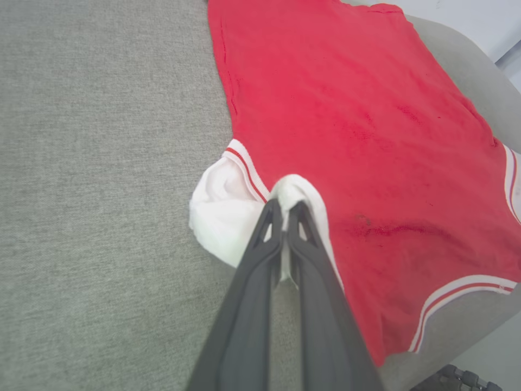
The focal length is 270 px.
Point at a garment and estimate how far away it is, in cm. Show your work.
Position in the image: (355, 118)
Opposite edges: (210, 25), (453, 298)
Apparent size = sqrt((453 - 210)^2 + (298 - 25)^2) = 365 px
Actual size: about 33.0 cm
Depth = focal length * actual size / apparent size = 270 * 33.0 / 365 = 24.4 cm
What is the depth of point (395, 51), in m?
0.361
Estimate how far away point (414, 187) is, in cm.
24.9
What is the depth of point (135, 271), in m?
0.149
